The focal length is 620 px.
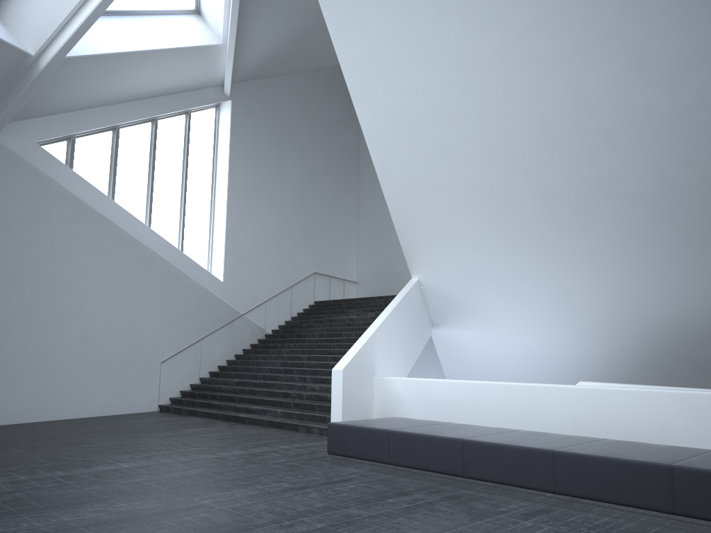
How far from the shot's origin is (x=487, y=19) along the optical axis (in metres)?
9.81

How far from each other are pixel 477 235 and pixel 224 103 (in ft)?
33.2

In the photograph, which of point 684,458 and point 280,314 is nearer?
point 684,458

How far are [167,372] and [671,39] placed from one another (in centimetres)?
1386

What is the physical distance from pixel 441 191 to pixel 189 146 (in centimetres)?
867

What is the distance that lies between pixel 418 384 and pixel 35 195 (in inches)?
366

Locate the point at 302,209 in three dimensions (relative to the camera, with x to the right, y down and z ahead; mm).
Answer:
(-1981, -2110, 22959)

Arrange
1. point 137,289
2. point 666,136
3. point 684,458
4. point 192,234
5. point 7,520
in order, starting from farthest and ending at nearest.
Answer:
1. point 192,234
2. point 137,289
3. point 666,136
4. point 684,458
5. point 7,520

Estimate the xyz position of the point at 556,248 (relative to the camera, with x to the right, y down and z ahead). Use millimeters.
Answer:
(4173, -368, 12784)

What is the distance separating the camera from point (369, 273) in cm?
2598

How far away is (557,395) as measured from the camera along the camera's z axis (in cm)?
1042

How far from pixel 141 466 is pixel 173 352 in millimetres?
8840

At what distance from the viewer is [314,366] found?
52.4ft

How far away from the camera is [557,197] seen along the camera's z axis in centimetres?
1171

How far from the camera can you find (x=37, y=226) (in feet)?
44.5

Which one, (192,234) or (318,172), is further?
(318,172)

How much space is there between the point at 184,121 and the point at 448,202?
9.13 meters

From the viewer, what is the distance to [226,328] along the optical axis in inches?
742

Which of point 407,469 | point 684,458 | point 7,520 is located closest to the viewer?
point 7,520

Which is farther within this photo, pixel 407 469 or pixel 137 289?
pixel 137 289

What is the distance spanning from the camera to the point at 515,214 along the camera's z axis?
504 inches

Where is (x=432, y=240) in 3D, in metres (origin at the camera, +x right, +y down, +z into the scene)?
(1.93, -0.65, 15.45)

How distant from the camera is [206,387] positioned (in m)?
16.8
